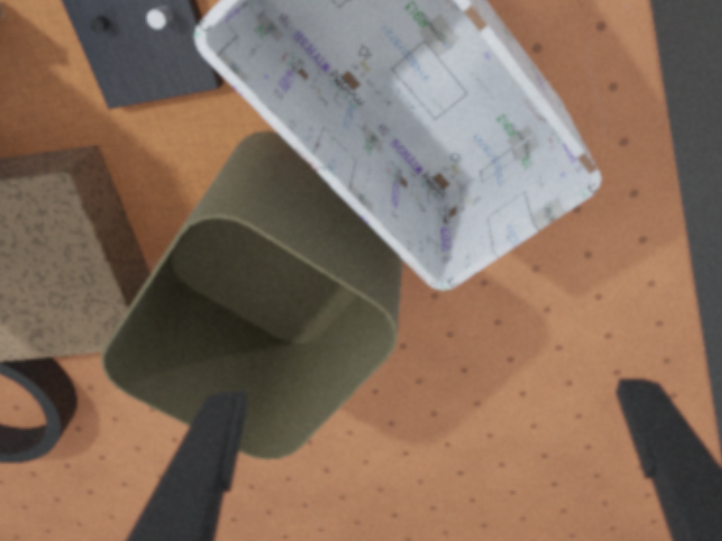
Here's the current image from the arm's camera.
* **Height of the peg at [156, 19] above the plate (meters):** 0.011m
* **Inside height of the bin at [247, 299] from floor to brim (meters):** 0.090m
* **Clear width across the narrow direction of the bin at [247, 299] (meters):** 0.101m
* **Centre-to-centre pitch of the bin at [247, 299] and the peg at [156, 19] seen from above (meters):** 0.134m
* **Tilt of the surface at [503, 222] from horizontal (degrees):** 90 deg
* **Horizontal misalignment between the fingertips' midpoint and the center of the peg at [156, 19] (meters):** 0.125m
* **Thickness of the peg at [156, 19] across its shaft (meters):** 0.008m
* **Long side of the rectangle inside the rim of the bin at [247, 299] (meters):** 0.114m
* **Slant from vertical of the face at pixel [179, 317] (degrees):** 0 deg
